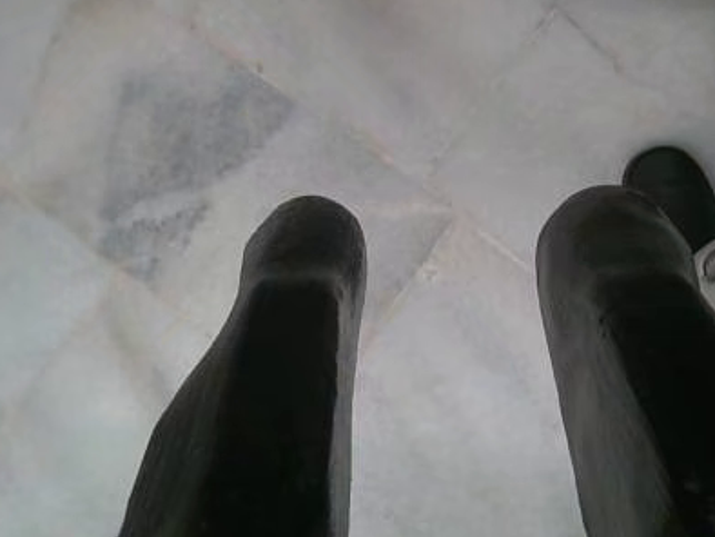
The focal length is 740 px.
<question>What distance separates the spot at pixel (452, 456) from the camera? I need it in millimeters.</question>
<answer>around 674 mm</answer>
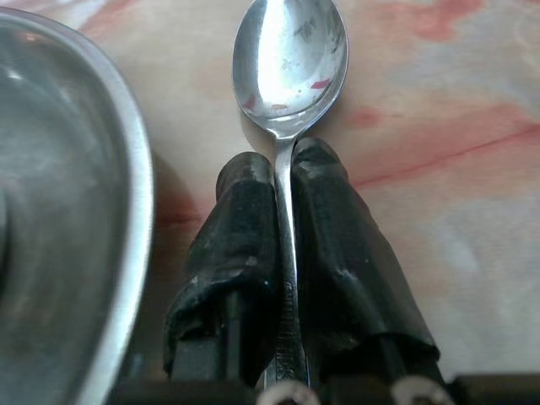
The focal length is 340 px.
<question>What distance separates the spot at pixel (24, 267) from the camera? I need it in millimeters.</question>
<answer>around 106 mm</answer>
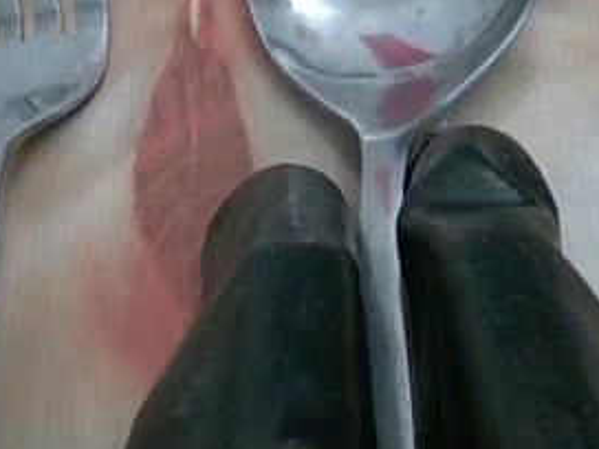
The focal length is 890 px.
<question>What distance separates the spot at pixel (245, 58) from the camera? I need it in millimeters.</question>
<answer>around 126 mm</answer>
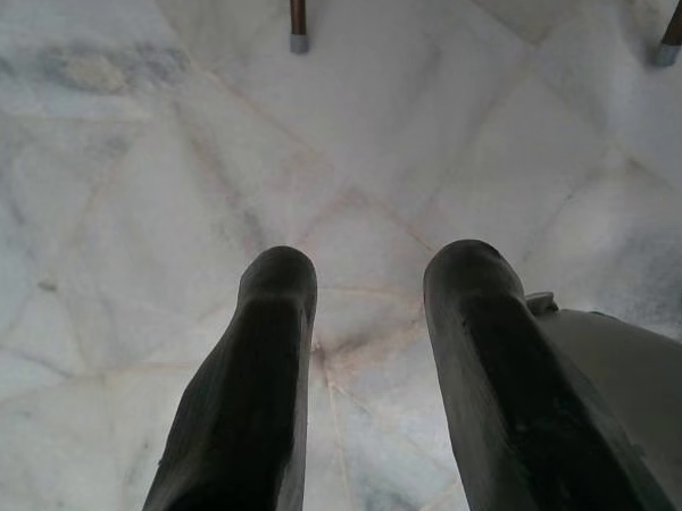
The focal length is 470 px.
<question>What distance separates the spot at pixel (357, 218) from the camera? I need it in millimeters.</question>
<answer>around 620 mm</answer>
